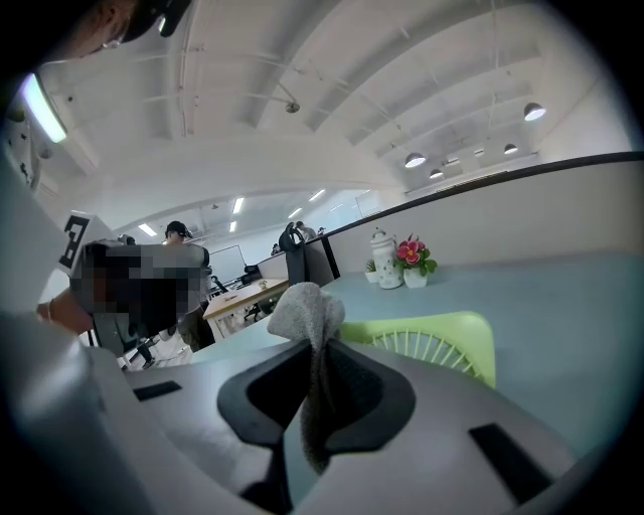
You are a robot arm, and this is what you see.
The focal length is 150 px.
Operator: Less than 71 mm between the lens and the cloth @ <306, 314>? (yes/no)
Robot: no
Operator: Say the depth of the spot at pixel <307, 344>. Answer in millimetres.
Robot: ~94 mm
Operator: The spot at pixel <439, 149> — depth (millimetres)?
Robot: ~3612 mm
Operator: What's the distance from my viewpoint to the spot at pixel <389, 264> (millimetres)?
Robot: ~435 mm
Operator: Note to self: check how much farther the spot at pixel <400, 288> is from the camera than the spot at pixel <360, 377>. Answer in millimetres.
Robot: ~362 mm
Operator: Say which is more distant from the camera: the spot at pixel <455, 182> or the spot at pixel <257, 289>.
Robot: the spot at pixel <455, 182>
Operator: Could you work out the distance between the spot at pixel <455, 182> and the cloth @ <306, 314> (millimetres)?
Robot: ~6698 mm
